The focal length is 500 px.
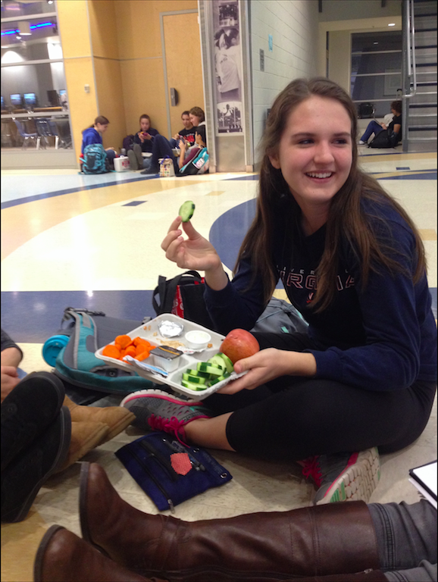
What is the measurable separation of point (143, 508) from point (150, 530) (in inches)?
7.3

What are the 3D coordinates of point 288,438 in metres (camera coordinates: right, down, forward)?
(0.14, 0.29, 0.99)

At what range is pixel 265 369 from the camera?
91cm

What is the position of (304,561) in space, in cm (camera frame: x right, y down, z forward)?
(14, 43, 79)

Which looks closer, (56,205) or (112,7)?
(112,7)

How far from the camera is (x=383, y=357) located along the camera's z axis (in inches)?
35.8

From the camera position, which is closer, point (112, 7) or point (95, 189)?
point (112, 7)

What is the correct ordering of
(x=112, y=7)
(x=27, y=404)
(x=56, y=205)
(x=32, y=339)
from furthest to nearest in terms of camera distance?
1. (x=56, y=205)
2. (x=32, y=339)
3. (x=112, y=7)
4. (x=27, y=404)

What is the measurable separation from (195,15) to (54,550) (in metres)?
1.08

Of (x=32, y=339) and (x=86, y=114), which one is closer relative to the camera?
(x=86, y=114)

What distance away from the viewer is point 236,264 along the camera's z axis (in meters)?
1.26

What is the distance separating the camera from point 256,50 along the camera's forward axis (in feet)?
4.14

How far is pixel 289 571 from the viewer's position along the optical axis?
791 millimetres

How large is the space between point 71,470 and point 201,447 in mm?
320

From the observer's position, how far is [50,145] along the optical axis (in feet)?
3.28

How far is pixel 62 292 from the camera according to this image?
211cm

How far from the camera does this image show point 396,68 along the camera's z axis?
41.6 inches

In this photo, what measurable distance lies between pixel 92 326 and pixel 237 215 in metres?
1.93

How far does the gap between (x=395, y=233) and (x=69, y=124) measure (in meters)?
0.71

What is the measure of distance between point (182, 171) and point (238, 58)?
3.42 feet

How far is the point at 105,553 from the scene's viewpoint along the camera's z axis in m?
0.80

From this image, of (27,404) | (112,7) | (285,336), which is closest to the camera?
(27,404)

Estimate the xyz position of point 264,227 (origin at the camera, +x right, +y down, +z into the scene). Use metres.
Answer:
(0.10, -0.14, 1.14)
